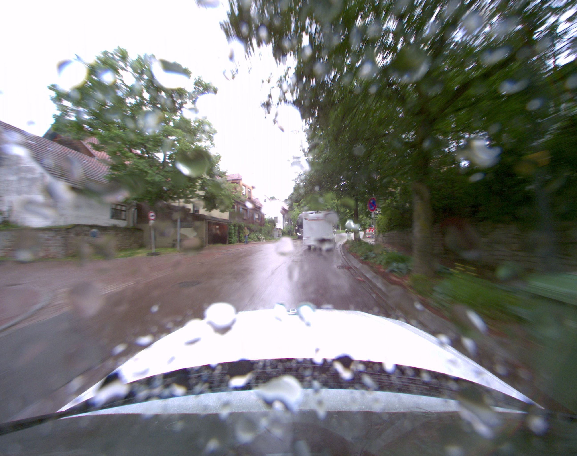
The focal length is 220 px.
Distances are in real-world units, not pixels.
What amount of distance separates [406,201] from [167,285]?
47.2 feet

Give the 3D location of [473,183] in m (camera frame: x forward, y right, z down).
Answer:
(7.02, 5.89, -1.38)

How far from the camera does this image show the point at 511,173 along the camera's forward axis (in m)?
6.34

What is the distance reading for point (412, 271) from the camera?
540 centimetres

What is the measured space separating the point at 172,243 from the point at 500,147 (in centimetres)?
2192

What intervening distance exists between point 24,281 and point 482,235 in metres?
15.1

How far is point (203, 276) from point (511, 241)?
9.46m

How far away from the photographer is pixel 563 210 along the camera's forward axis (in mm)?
5177

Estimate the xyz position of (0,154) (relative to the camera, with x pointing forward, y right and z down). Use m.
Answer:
(4.65, -6.28, -1.53)

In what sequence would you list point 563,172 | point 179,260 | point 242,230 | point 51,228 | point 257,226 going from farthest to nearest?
point 257,226, point 242,230, point 51,228, point 179,260, point 563,172

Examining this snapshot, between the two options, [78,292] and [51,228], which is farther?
[51,228]

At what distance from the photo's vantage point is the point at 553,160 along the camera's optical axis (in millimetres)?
5113

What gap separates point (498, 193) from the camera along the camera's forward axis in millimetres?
7235

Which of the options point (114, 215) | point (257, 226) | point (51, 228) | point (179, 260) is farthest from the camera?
point (257, 226)

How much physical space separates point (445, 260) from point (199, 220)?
1842 cm

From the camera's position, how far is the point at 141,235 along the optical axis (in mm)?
20590

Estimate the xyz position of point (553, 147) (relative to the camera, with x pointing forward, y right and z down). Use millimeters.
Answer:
(5142, 6204, -1869)

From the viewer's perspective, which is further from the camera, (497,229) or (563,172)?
(497,229)

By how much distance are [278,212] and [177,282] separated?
4203cm

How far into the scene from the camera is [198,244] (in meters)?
19.6

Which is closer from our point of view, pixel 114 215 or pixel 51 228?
pixel 51 228

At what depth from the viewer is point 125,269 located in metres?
8.66

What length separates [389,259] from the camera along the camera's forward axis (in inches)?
278
